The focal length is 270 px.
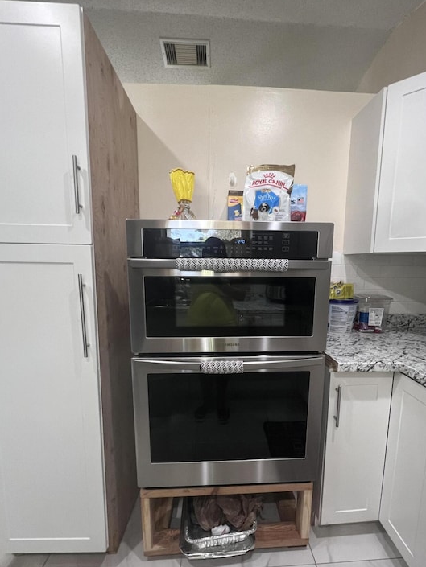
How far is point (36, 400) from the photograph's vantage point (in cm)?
103

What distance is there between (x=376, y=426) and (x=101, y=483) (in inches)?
44.9

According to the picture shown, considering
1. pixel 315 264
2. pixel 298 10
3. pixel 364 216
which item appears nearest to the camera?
pixel 315 264

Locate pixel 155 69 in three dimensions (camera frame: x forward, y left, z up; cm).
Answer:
(235, 44, 167)

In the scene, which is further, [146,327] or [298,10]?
[298,10]

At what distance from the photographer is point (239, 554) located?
1022mm

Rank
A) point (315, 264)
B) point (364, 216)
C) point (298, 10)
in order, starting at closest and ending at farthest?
point (315, 264)
point (364, 216)
point (298, 10)

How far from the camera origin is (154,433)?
1.03 m

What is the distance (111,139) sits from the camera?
1.21m

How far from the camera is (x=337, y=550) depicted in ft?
3.53

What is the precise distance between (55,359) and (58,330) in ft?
0.37

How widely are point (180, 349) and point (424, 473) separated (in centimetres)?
98

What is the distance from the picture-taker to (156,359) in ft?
3.32

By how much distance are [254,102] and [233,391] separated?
153 cm

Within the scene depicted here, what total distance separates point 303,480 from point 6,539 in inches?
47.7

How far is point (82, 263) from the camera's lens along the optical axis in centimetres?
100

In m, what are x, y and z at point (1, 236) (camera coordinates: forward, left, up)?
(1.00, 0.71, 0.15)

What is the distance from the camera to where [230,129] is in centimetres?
160

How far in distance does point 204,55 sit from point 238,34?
29cm

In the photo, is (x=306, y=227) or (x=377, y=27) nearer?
(x=306, y=227)

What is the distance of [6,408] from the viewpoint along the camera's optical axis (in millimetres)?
1035

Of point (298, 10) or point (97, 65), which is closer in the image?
point (97, 65)

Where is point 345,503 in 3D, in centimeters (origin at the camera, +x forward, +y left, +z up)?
(108, -58, -97)
